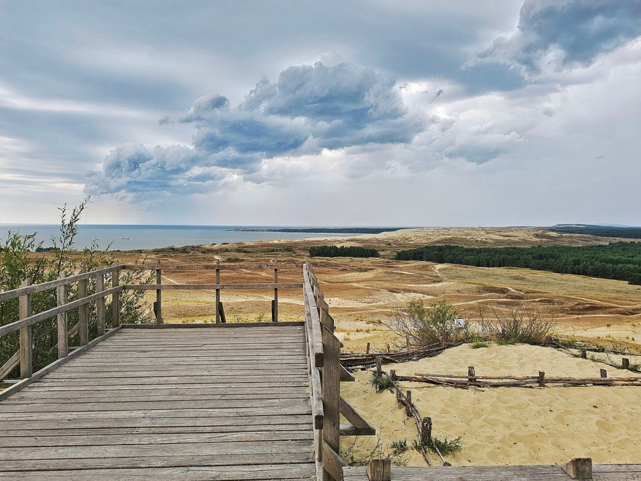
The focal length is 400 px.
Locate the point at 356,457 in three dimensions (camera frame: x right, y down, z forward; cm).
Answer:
(47, 286, 533)

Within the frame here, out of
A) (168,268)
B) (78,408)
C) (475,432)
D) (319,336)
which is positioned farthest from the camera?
(168,268)

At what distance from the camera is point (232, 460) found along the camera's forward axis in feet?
11.3

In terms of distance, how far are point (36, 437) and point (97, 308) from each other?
13.7 feet

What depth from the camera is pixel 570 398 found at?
24.1 feet

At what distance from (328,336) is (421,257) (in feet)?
176

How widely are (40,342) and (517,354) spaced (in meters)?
10.8

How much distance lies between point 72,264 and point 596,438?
1027cm

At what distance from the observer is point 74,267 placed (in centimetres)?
845

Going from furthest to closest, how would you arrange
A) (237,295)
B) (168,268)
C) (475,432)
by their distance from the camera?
(237,295), (168,268), (475,432)

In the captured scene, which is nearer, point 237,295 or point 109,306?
point 109,306

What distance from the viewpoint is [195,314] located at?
62.5 ft

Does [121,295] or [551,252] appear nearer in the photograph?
[121,295]

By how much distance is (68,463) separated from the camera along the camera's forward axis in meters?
3.38

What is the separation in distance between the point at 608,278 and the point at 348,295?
29.1 meters

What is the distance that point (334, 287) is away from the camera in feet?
101

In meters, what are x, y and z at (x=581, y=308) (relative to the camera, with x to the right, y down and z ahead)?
(15.46, 4.01, 24.04)

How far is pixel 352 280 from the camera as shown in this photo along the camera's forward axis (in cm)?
3410

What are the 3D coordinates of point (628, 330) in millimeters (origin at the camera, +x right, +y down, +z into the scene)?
(13342, 3917, 17659)

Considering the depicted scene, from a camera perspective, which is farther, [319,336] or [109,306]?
[109,306]

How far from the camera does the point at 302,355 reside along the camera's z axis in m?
6.33

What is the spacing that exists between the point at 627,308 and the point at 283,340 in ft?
82.3

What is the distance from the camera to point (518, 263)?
4761cm
